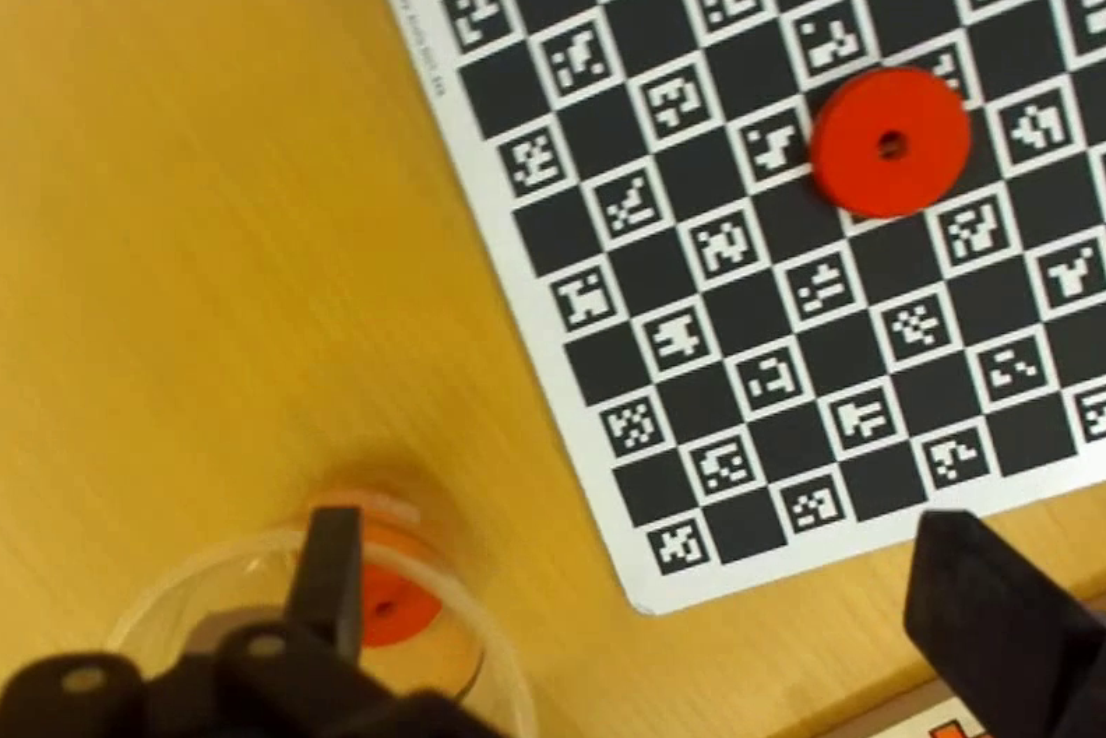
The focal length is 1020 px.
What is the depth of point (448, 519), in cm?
31.4
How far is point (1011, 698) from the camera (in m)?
0.13
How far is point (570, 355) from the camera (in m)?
0.29
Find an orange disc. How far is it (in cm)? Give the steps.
Location: (893, 126)
Edges: (812, 143), (969, 143)
Size in the image = 969 - 812 = 157 px
Physical size ≈ 3.8 cm
Distance = focal length * physical size / size in the image = 1020 * 3.8 / 157 = 24.7 cm
